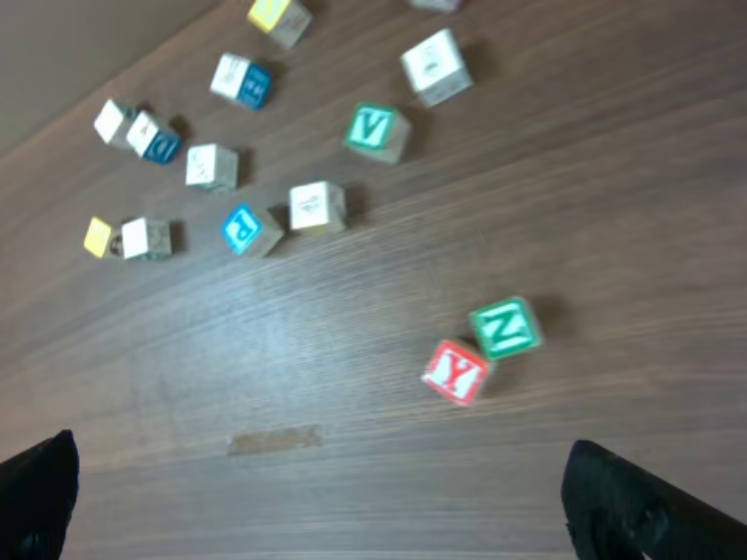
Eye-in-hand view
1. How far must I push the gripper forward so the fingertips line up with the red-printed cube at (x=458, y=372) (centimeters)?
17.9 centimeters
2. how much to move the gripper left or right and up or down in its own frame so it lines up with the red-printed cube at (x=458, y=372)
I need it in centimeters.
Right: 8.1 centimeters, down: 10.4 centimeters
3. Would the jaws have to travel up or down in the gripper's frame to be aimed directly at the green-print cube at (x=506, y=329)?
Down
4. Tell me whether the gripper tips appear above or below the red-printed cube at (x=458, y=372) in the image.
Below
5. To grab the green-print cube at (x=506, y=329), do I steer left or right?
Right
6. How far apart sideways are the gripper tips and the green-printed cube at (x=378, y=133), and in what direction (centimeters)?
Right: 3.7 centimeters
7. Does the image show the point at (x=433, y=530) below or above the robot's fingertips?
Below
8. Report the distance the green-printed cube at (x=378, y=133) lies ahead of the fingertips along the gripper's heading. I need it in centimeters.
27.3 centimeters
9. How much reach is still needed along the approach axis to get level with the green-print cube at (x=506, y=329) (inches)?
7.1 inches
